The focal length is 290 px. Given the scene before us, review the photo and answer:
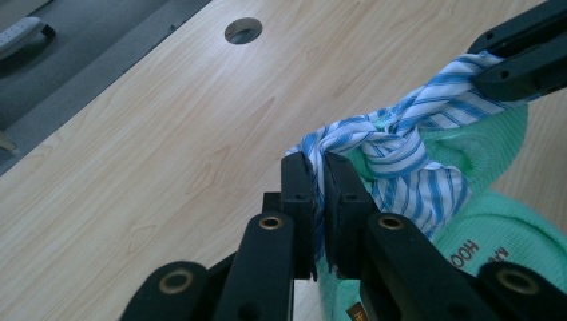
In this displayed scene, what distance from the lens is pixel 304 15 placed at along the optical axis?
0.359 metres

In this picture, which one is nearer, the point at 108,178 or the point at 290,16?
the point at 108,178

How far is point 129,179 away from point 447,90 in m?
0.284

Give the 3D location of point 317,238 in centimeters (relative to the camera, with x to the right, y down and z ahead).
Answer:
(1.1, 2.5, 9.2)

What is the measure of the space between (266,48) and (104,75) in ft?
3.767

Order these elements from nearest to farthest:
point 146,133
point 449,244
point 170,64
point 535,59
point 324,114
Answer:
point 535,59
point 449,244
point 324,114
point 146,133
point 170,64

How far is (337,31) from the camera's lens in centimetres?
33.8

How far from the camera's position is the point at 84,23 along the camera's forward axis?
1.388m

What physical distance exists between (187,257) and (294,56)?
23.6 cm

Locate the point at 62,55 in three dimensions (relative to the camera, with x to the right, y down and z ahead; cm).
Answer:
(-100.2, -47.6, 130.1)

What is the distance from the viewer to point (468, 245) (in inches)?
7.99

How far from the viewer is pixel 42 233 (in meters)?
0.272

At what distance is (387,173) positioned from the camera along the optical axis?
4.29 inches

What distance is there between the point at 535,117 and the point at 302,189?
284 mm

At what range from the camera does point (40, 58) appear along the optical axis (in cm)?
131.3

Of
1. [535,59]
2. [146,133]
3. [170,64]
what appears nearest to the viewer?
[535,59]

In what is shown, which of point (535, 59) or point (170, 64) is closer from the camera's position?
point (535, 59)

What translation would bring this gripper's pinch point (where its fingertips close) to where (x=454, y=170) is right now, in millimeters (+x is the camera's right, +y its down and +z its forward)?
(57, -4, 0)

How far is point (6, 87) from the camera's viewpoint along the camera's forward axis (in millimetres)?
1256

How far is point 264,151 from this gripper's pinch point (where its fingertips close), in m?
0.168

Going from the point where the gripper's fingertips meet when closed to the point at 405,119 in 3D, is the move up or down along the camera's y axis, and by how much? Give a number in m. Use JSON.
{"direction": "up", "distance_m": 0.022}

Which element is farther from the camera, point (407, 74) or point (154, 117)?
point (154, 117)

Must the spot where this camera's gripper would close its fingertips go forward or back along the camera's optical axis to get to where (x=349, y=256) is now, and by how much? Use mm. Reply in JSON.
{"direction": "back", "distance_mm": 37}

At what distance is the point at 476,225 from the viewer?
0.205 meters

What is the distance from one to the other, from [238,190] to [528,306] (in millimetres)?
230

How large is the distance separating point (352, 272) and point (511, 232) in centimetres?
19.1

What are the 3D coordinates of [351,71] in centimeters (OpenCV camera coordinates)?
(7.1, -9.5, 30.8)
